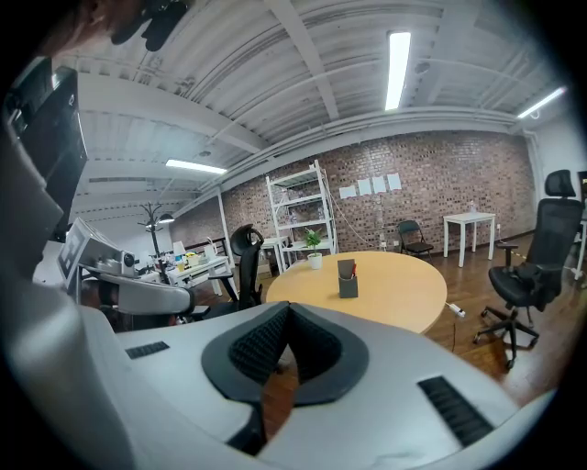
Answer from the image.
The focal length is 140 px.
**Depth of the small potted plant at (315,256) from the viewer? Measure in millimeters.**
approx. 1017 millimeters

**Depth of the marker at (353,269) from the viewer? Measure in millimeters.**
approx. 589 millimeters

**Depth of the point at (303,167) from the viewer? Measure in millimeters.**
approx. 2651 millimeters

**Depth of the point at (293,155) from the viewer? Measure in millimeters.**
approx. 2661 millimeters

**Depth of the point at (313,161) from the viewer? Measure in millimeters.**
approx. 2547 millimeters

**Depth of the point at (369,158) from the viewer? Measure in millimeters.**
approx. 2122 millimeters

